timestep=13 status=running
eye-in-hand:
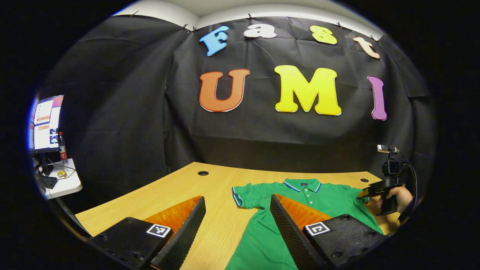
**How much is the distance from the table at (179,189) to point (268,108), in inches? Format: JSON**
{"value_in": 22.5}

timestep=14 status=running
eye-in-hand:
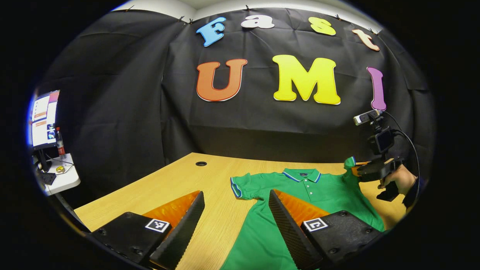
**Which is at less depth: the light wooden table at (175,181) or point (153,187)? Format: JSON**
{"value": "point (153,187)"}

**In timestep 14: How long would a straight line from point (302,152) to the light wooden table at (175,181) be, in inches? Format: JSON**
{"value_in": 23.0}

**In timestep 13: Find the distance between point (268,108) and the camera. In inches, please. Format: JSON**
{"value_in": 23.4}

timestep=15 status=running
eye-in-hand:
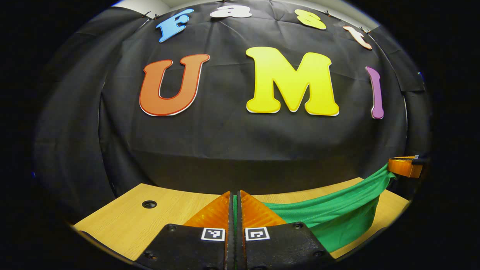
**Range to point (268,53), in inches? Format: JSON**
{"value_in": 13.9}

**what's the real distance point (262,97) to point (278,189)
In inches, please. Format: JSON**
{"value_in": 14.2}

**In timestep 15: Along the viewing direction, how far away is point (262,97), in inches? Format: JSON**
{"value_in": 14.5}

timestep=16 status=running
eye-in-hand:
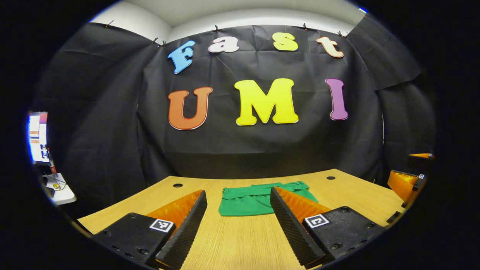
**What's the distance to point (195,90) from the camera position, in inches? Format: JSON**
{"value_in": 27.0}

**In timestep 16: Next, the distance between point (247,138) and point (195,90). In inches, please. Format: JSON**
{"value_in": 18.1}

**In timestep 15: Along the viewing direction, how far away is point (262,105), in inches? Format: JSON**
{"value_in": 14.6}

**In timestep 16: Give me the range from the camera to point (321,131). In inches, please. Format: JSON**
{"value_in": 23.9}

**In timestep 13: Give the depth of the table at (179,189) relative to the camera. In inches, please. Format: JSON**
{"value_in": 15.3}

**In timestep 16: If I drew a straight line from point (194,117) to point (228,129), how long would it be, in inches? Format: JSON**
{"value_in": 8.3}

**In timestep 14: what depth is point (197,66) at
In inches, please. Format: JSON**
{"value_in": 24.3}

